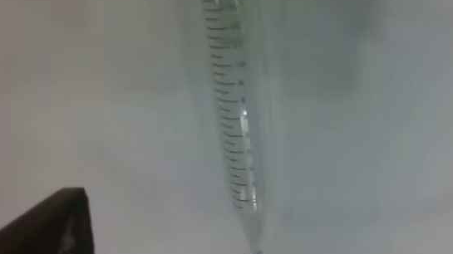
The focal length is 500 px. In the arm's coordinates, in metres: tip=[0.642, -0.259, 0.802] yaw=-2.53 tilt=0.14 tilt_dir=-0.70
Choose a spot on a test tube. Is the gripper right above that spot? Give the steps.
Test tube: pixel (232, 85)
Where the gripper would land: (280, 121)
Offset right in the picture: about -0.019 m
Offset up in the picture: about 0.015 m
Picture right, in the arm's axes = (cos(yaw), sin(yaw)) = (cos(-2.53), sin(-2.53)) = (-0.819, -0.574)
Picture up, in the arm's axes = (-sin(yaw), cos(yaw)) = (0.574, -0.819)
Move = offset right * picture right + offset up * picture up = -0.019 * (-0.819, -0.574) + 0.015 * (0.574, -0.819) = (0.024, -0.001) m
Target = tip + move = (0.642, -0.259) + (0.024, -0.001) = (0.666, -0.260) m
Length of the move = sqrt(0.024^2 + (-0.001)^2) = 0.024 m
Lined up (within 0.02 m)? 0.024 >= 0.02, so no
